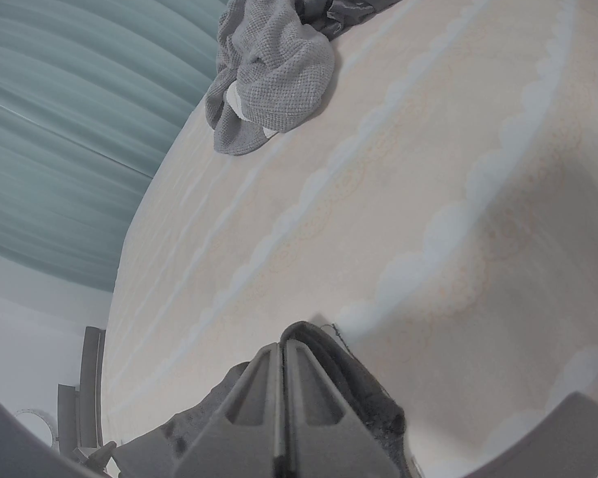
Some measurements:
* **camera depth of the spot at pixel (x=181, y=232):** 28.7 centimetres
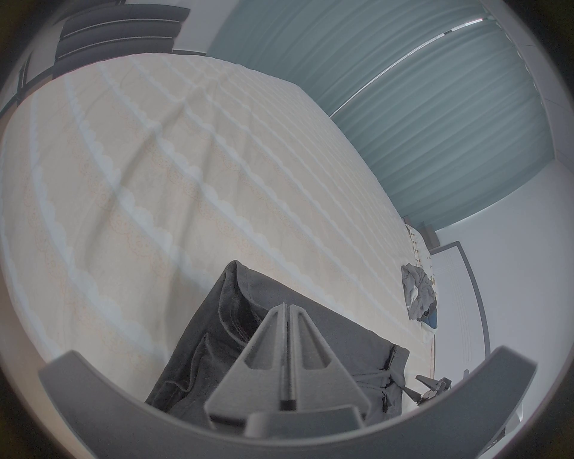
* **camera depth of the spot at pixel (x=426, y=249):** 110.3 centimetres
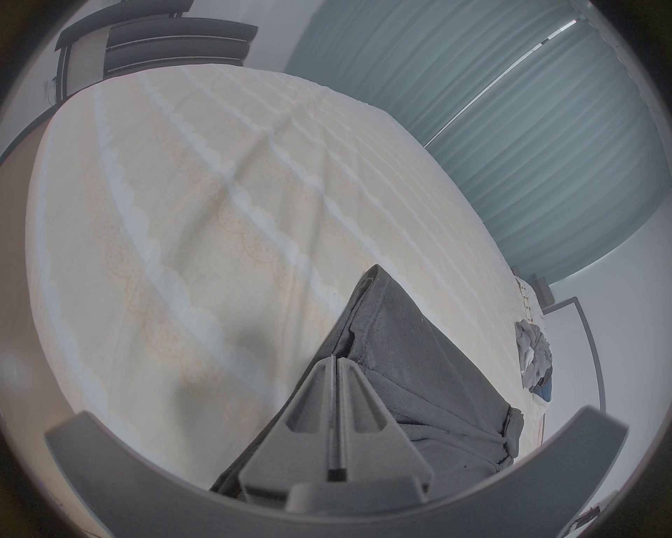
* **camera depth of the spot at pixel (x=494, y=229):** 118.4 centimetres
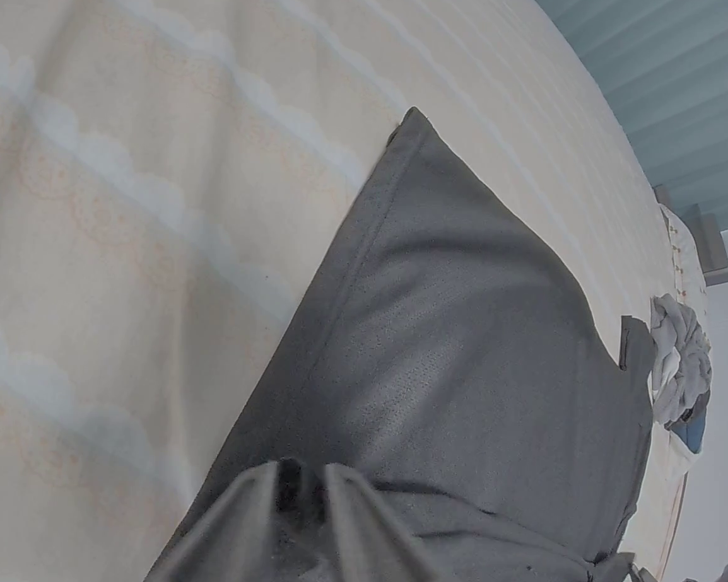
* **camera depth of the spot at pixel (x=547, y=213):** 29.3 centimetres
